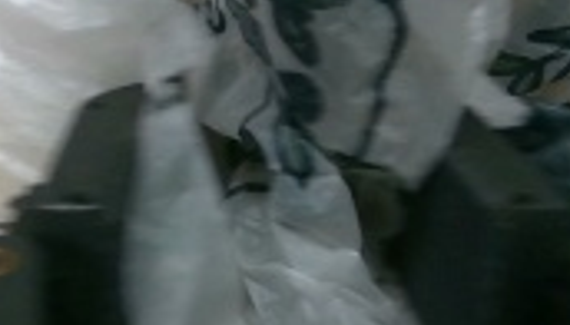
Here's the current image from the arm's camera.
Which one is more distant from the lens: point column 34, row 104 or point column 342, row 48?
point column 34, row 104
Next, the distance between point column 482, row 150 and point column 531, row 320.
0.018 meters
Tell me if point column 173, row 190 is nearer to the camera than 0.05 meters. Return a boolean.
false
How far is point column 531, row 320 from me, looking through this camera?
0.078 meters
